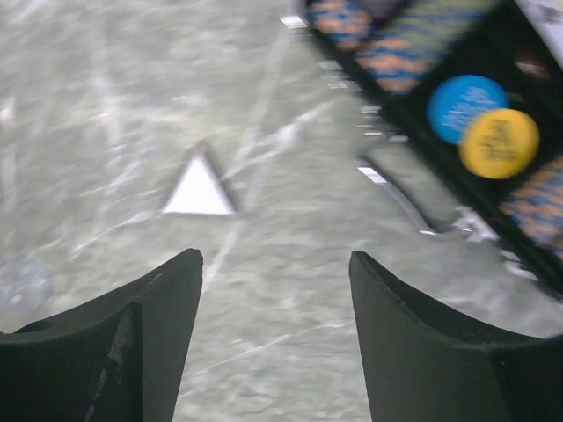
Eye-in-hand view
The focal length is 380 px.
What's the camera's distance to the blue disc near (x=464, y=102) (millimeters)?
270 mm
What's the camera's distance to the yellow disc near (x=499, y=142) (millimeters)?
270 mm
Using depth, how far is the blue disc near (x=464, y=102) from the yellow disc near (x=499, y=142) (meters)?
0.038 m
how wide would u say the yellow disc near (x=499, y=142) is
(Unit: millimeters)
53 mm
